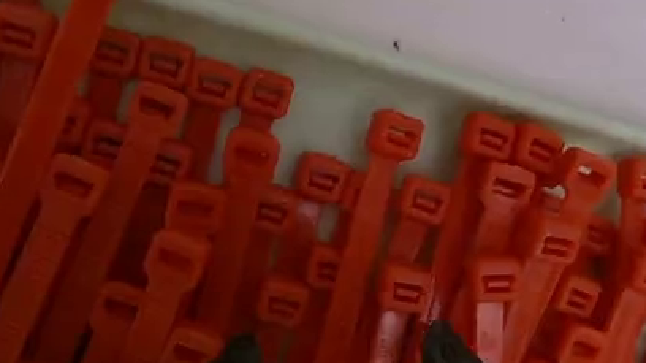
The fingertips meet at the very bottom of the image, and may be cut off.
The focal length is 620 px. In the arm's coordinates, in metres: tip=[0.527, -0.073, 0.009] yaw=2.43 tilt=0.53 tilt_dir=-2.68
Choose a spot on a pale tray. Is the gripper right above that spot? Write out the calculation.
Pale tray: pixel (331, 89)
Going straight down, the gripper lands at: (322, 328)
Offset right in the image ≈ 0.003 m
Offset up in the image ≈ 0.045 m
Image right, in the arm's axes = (cos(yaw), sin(yaw)) = (cos(2.43), sin(2.43)) = (-0.757, 0.653)
Image up, in the arm's axes = (-sin(yaw), cos(yaw)) = (-0.653, -0.757)
Move = offset right · image right + offset up · image up = 0.003 · (-0.757, 0.653) + 0.045 · (-0.653, -0.757) = (-0.032, -0.032) m
New position = tip + move = (0.527, -0.073) + (-0.032, -0.032) = (0.495, -0.105) m
Distance to move = √((-0.032)² + (-0.032)²) = 0.045 m
Lined up (within 0.02 m)? 0.045 ≥ 0.02, so no
